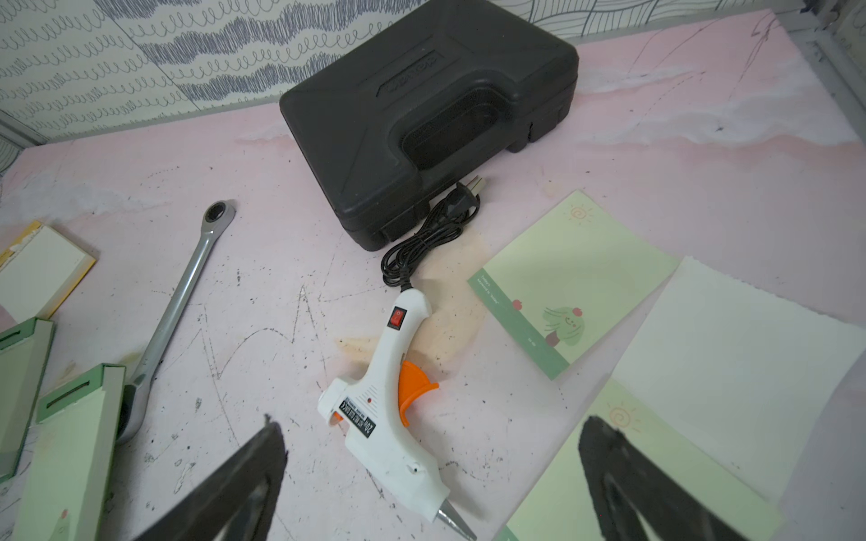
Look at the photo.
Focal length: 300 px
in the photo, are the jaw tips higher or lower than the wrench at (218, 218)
lower
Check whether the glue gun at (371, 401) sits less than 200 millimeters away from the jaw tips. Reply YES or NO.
YES
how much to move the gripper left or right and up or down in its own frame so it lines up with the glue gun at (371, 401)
left 40 millimeters; down 79 millimeters
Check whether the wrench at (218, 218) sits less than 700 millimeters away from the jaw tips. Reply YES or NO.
YES
